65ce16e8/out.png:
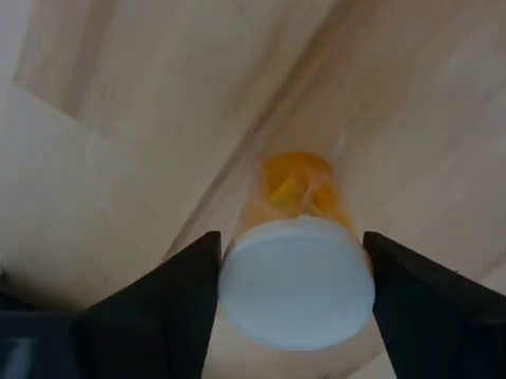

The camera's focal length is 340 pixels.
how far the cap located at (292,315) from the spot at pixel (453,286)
about 4.4 cm
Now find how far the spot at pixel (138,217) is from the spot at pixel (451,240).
about 15.4 cm
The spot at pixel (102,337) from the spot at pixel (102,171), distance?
about 13.5 cm
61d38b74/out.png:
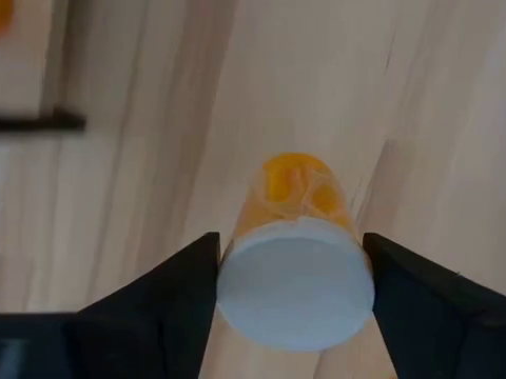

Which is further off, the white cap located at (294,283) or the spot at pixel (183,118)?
the spot at pixel (183,118)
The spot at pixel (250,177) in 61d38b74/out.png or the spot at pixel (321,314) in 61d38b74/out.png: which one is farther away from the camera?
the spot at pixel (250,177) in 61d38b74/out.png
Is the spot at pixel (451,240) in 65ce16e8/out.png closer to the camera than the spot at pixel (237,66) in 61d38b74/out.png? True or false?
true
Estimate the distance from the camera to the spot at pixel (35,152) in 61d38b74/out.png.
about 21.4 cm
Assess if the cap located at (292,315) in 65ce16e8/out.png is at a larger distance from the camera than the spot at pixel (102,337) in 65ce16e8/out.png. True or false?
true
